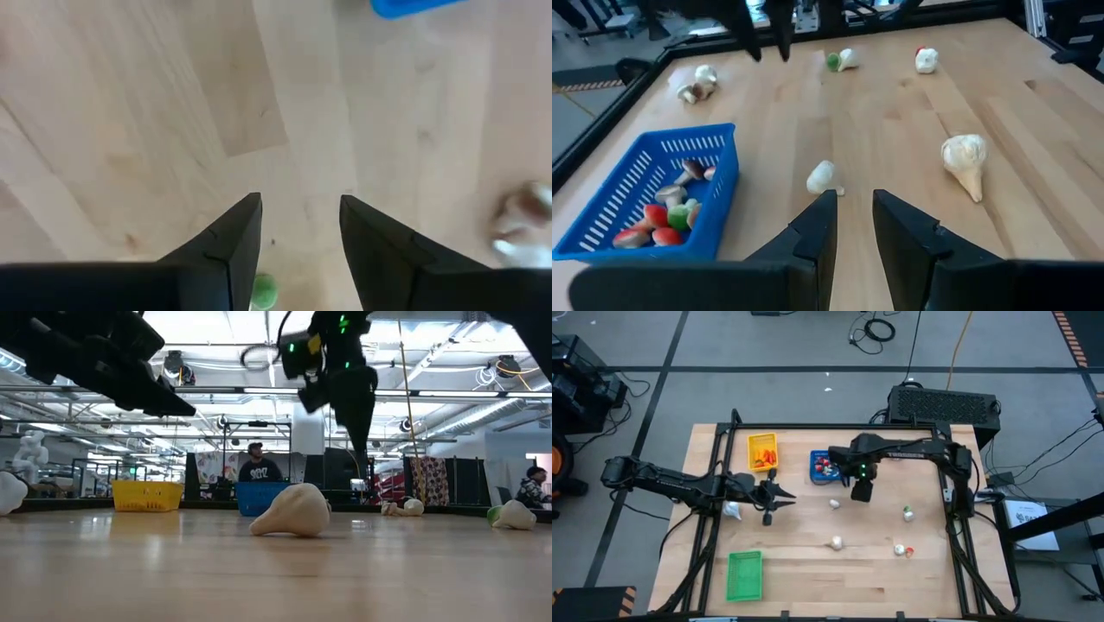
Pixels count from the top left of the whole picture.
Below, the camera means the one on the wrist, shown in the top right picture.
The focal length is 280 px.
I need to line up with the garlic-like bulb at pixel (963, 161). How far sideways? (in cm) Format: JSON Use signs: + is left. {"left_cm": -11.6}
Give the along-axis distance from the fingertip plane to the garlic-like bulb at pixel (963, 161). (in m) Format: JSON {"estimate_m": 0.152}
